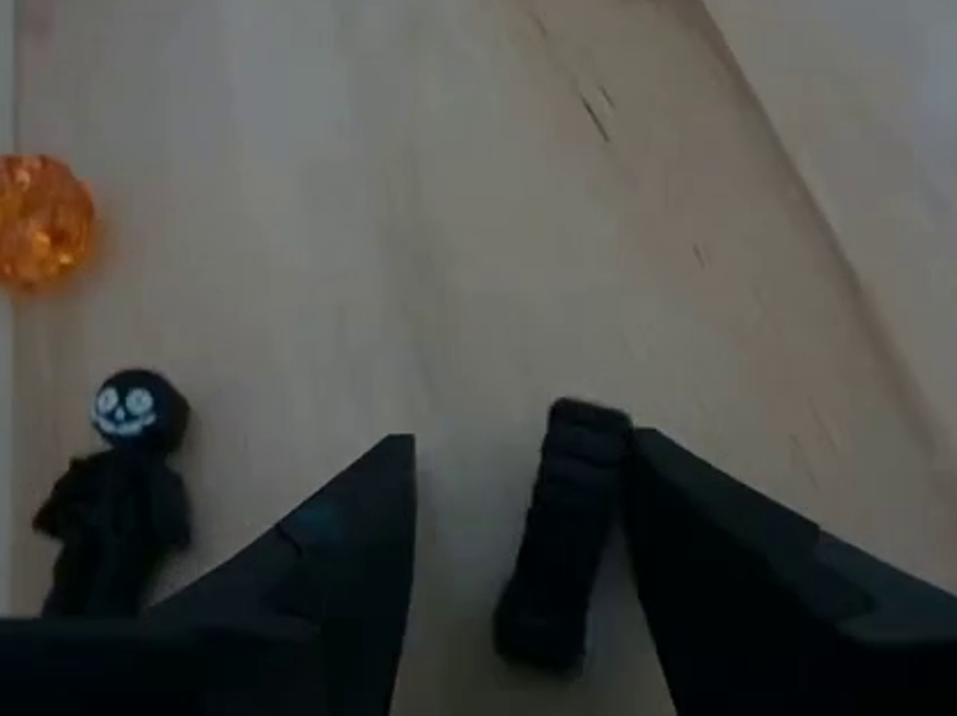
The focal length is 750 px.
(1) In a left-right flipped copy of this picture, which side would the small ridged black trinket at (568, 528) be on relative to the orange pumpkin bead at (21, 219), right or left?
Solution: left
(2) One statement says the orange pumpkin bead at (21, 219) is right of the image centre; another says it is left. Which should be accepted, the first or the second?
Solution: the second
